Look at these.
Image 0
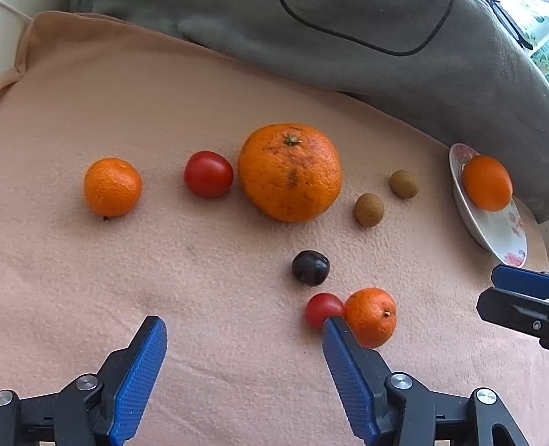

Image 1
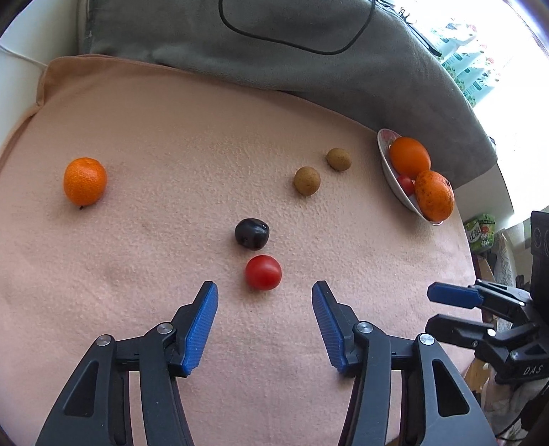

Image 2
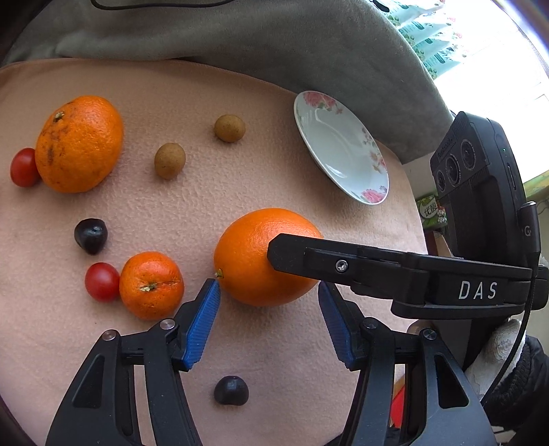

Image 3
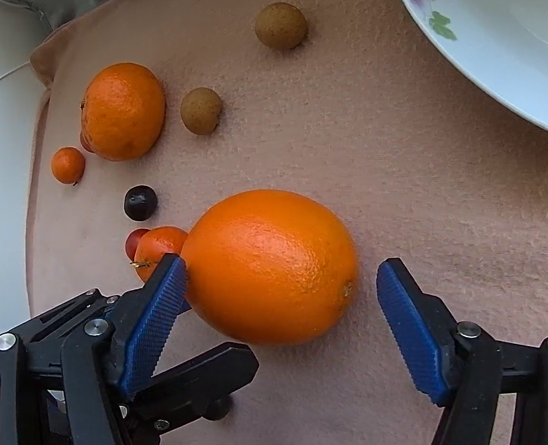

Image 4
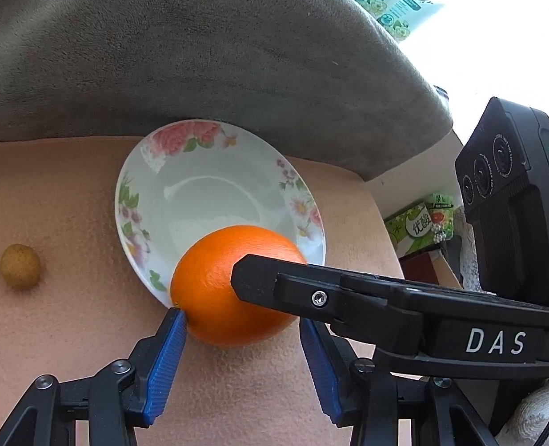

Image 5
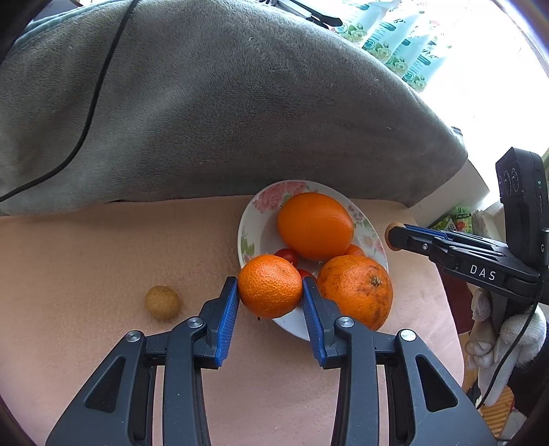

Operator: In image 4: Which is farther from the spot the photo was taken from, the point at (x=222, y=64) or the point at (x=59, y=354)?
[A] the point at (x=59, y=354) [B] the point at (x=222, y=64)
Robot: B
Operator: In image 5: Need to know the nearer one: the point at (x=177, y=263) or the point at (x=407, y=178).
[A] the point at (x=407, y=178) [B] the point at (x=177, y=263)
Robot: B
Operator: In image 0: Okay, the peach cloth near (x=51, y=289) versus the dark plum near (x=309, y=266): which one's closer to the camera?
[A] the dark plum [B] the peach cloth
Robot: B
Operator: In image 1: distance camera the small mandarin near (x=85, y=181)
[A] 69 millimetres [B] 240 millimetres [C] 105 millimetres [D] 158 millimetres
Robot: C
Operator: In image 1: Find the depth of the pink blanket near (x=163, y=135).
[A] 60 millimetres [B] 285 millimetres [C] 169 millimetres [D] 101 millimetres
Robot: C
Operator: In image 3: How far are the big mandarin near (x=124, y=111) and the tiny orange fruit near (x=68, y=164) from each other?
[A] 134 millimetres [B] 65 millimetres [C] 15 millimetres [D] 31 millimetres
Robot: A
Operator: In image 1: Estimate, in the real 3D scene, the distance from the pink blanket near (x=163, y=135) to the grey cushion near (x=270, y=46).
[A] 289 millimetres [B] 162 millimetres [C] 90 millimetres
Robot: B
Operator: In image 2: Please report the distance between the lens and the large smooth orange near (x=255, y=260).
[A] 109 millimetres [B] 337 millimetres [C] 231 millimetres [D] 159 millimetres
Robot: A
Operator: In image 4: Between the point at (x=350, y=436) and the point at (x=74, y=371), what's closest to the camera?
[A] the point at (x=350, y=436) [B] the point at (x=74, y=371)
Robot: B
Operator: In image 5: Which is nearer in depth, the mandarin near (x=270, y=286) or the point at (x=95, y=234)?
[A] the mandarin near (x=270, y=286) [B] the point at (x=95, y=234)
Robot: A
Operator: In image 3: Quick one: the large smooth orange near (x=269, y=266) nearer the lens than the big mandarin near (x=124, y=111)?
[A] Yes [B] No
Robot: A
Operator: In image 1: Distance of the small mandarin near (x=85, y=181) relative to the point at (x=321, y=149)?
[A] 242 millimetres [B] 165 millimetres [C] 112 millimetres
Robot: A
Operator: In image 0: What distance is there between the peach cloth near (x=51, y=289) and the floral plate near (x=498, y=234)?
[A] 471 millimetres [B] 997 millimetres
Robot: A
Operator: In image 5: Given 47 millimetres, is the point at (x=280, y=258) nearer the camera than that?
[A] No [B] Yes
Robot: A
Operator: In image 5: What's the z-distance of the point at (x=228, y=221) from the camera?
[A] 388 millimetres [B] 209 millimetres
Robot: B
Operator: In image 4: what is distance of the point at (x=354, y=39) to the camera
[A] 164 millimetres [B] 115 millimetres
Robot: A
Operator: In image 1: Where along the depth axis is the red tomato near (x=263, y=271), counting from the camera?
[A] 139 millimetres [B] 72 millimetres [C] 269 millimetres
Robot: A
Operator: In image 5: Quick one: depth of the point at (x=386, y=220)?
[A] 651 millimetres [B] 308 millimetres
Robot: B
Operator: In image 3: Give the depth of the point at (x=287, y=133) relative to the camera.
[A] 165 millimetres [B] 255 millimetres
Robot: A
